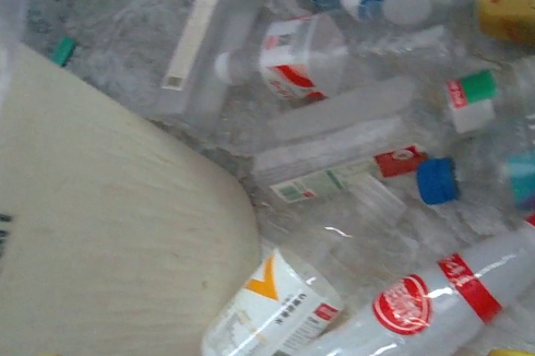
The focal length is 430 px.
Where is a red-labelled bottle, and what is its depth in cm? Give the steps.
Location: (432, 316)
Opposite edges: (407, 276), (456, 350)
Size in pixels = √((456 - 407)² + (350 - 276)²) = 89 px
True size ≈ 5.2 cm
Depth = focal length · true size / size in pixels = 430 · 5.2 / 89 = 25.1 cm
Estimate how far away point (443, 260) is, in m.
0.269
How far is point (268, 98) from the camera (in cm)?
43.4
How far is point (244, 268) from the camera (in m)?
0.362
